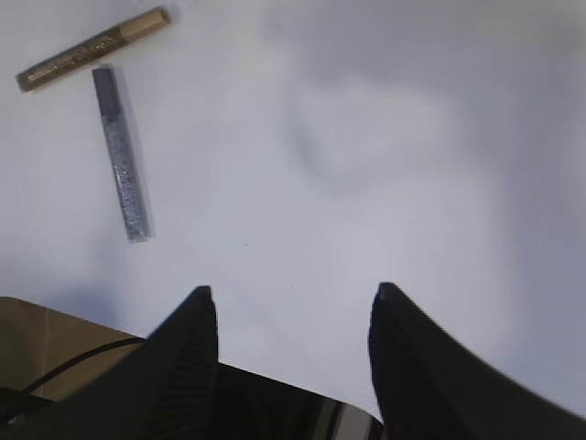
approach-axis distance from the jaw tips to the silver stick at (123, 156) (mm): 225
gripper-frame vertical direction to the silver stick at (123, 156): down
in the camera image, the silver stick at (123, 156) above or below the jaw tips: above
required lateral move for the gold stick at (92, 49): left
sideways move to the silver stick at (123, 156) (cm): left by 12.1
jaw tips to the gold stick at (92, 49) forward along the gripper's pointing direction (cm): 24.4
